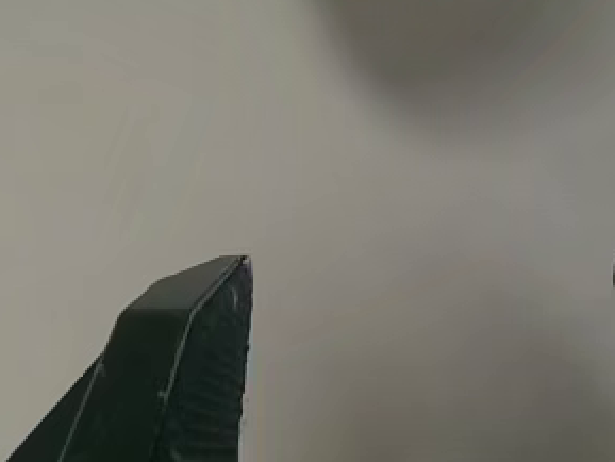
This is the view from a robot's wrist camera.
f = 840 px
Q: Now find how far the surface at (164, 343) is from the surface at (207, 333). Give it in centimeters. Tell me briefly.
A: Roughly 0.8 centimetres.
Q: Let me check the distance from the surface at (224, 458) to the surface at (120, 390). Give it in centimeters. Answer in a sentence.
A: I get 1.7 centimetres.
Q: Report the depth value at the surface at (120, 390). Give it in centimeters. Tell me briefly.
A: 7.1 centimetres from the camera.
Q: camera to the surface at (224, 458) distance pls
Give it in centimeters. Answer in a sentence.
A: The camera is 8.4 centimetres from the surface at (224, 458).
Q: depth from camera for the surface at (207, 333)
Give it in centimeters. Tell me briefly.
A: Looks like 8.2 centimetres.
Q: Give me the depth of the surface at (164, 343). Give it in centimeters. Answer in a sentence.
A: It's about 7.5 centimetres away.
